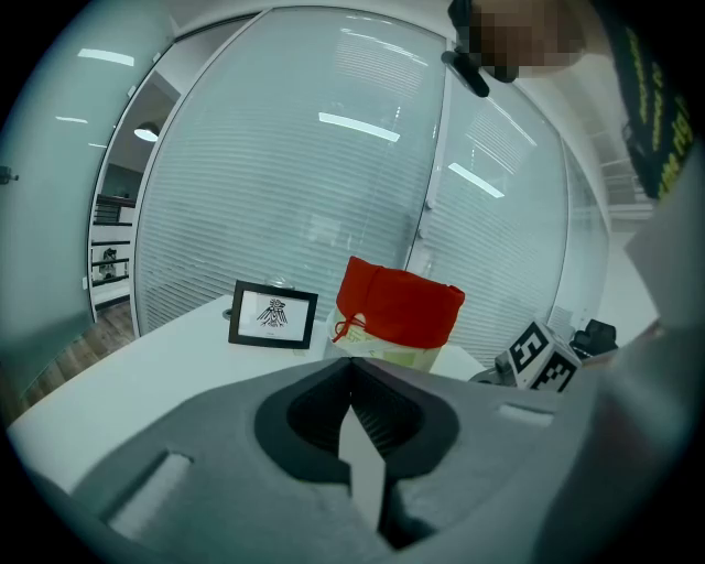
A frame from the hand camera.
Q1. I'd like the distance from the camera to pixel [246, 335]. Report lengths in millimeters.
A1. approximately 266 mm

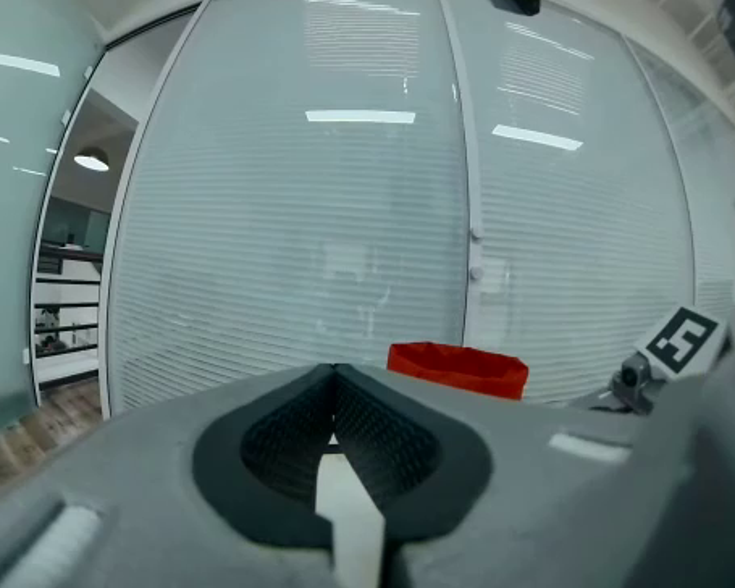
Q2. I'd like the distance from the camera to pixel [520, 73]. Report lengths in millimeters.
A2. approximately 541 mm

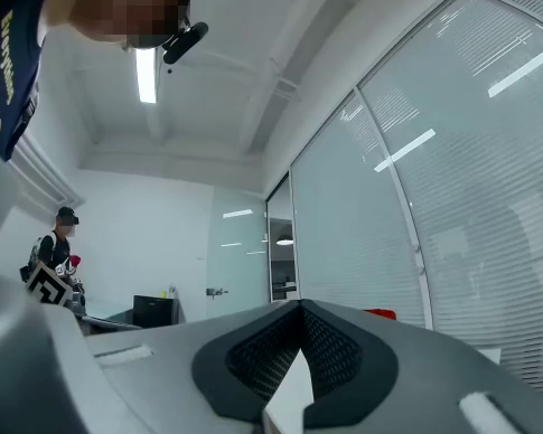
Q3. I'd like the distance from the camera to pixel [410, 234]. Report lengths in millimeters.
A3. approximately 575 mm

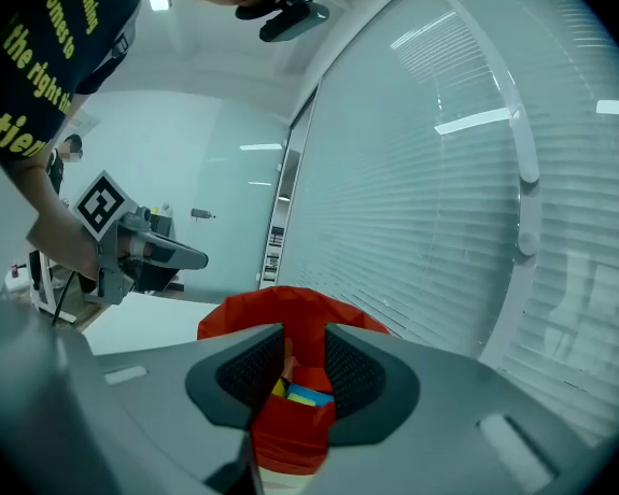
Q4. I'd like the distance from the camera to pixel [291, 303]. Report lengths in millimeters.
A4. approximately 211 mm

